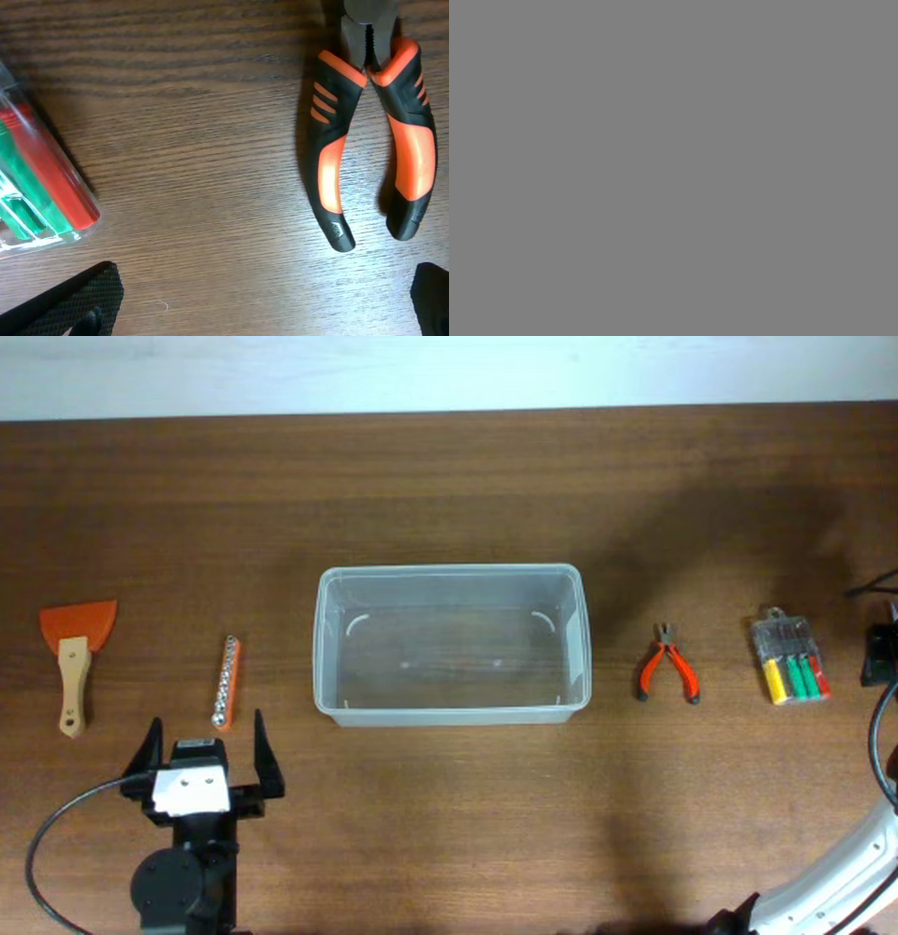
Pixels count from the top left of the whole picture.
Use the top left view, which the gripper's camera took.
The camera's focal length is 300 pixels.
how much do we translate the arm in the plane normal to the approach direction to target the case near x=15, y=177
Move 9.8 cm to the left and 1.8 cm up to align with the case near x=15, y=177.

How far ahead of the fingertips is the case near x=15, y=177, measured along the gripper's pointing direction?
3.3 cm from the fingertips.

